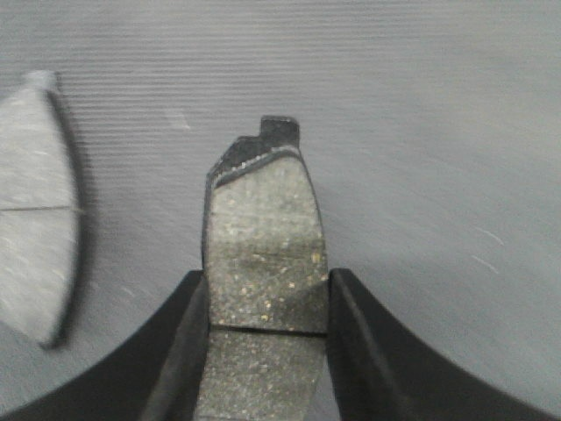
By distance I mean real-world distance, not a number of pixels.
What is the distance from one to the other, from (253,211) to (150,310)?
0.346 feet

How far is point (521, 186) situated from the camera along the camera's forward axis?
7.76 inches

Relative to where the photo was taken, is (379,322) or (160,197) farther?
(160,197)

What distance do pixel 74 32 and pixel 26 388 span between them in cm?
16.0

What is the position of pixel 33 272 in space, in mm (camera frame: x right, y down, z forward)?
(-99, 34, 181)

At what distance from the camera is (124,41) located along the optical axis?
0.191m

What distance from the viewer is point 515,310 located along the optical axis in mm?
199

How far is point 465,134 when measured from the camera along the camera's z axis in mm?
196

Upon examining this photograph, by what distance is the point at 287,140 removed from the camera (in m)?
0.121

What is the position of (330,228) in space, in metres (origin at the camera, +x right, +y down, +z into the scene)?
(0.026, 0.017, 0.197)

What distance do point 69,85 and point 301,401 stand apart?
159 millimetres

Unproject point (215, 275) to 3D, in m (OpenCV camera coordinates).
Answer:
(-0.015, 0.022, 0.114)

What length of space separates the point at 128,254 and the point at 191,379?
0.109m

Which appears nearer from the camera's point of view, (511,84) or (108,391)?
(108,391)

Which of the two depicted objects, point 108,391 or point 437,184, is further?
point 437,184

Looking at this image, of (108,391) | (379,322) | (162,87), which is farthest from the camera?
(162,87)

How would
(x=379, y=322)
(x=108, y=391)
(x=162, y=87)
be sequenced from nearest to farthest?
(x=108, y=391) → (x=379, y=322) → (x=162, y=87)

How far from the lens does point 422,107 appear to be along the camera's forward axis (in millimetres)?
195

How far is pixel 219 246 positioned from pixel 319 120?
9.8 centimetres

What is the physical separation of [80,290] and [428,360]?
0.160 metres

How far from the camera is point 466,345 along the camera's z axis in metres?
0.200

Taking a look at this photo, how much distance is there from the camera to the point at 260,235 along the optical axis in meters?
0.116

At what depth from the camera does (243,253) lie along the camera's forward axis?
11.5cm
